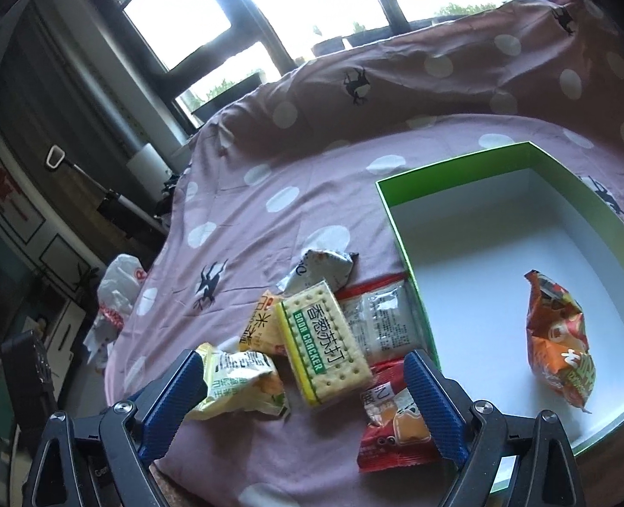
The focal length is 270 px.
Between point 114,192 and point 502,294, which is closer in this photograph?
point 502,294

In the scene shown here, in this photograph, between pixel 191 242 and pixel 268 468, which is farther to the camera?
pixel 191 242

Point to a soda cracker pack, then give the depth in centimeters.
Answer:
[321, 342], 20.3 centimeters

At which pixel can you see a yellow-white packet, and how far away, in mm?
[237,381], 191 mm

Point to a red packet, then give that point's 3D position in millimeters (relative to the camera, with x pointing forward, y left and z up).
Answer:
(393,427), at (136, -52, -108)

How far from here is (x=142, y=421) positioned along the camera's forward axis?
5.7cm

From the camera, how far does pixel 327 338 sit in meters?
0.20

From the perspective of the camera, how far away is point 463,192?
25.6 cm

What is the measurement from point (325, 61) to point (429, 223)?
53.1 centimetres

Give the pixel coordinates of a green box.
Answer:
(401, 223)

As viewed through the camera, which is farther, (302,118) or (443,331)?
(302,118)

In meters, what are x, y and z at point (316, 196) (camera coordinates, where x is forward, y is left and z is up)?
(0.437, -0.008, 0.094)

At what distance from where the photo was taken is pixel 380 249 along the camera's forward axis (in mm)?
294

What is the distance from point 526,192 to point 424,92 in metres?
0.34

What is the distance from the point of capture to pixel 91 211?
142.1 centimetres

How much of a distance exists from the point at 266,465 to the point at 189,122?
157.3cm

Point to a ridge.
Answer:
[393, 82]

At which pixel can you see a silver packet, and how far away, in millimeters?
[319,269], 263 millimeters

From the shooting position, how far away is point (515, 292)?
7.18 inches

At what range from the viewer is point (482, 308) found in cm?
19.0

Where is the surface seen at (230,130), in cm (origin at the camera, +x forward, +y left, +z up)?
(65.7, 22.0, 34.5)

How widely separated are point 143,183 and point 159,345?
3.522 ft

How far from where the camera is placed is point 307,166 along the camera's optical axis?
546 millimetres
